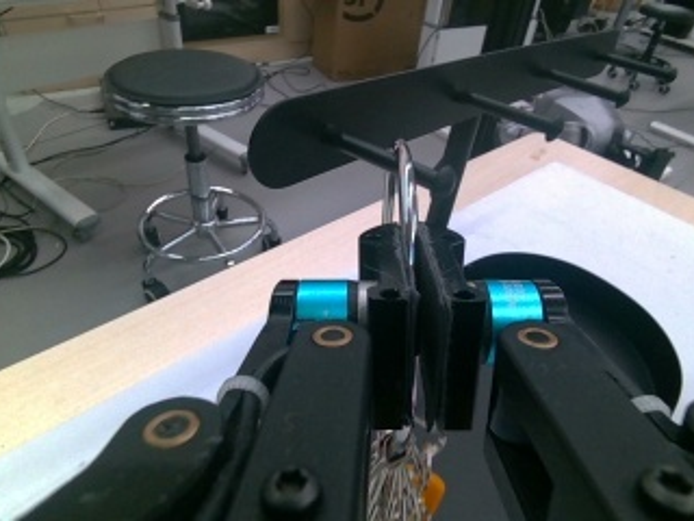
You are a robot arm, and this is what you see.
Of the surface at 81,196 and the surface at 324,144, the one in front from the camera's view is the surface at 324,144.
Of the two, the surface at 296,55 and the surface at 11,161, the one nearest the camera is the surface at 11,161.
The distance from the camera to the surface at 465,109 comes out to 0.180 m.
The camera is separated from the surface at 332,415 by 0.057 m.
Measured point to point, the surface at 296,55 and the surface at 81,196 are 1.551 m apart.
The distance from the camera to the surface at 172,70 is 0.978 m.
